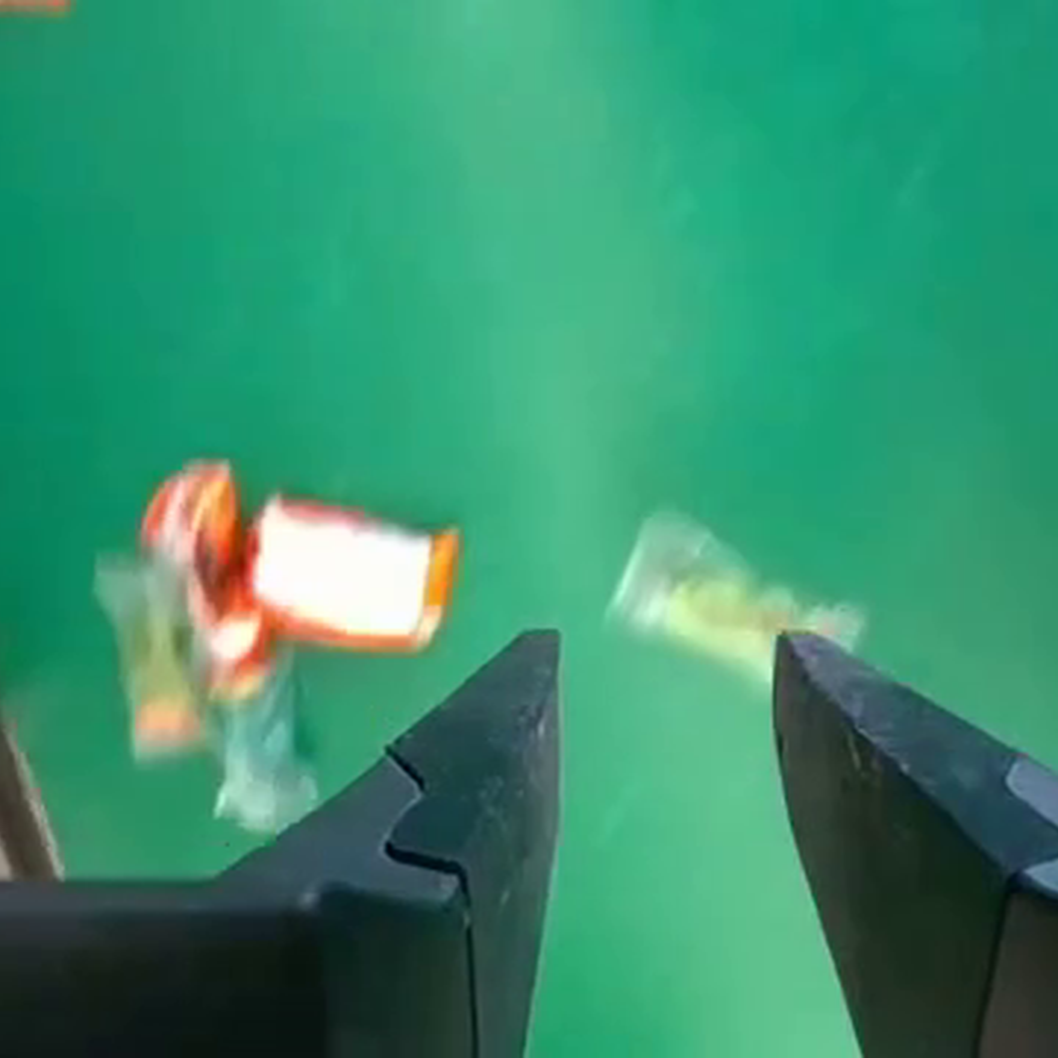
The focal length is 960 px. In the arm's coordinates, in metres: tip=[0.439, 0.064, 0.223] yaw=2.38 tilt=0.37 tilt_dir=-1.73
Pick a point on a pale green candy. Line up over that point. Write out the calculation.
Pale green candy: pixel (727, 606)
Where the gripper would land: (775, 542)
Offset right in the image ≈ -0.015 m
Offset up in the image ≈ -0.021 m
Image right, in the arm's axes = (cos(yaw), sin(yaw)) = (cos(2.38), sin(2.38)) = (-0.724, 0.690)
Image up, in the arm's axes = (-sin(yaw), cos(yaw)) = (-0.690, -0.724)
Move = offset right * image right + offset up * image up = -0.015 * (-0.724, 0.690) + (-0.021) * (-0.690, -0.724) = (0.025, 0.005) m
Goal = tip + move = (0.439, 0.064) + (0.025, 0.005) = (0.464, 0.069) m
Distance to move = sqrt(0.025^2 + 0.005^2) = 0.025 m
Lined up already (within 0.02 m)? 0.025 >= 0.02, so no
